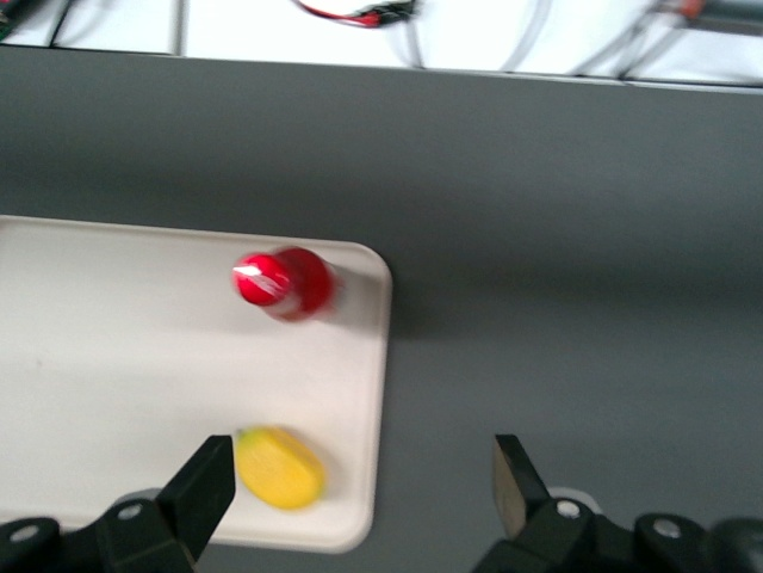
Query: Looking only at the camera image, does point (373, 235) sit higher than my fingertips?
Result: yes
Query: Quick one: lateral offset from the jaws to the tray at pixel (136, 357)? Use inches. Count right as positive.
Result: -8.4
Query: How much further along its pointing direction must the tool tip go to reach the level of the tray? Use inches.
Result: 9.6
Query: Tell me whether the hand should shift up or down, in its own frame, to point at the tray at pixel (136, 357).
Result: down
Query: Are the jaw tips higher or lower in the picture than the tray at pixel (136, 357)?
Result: lower
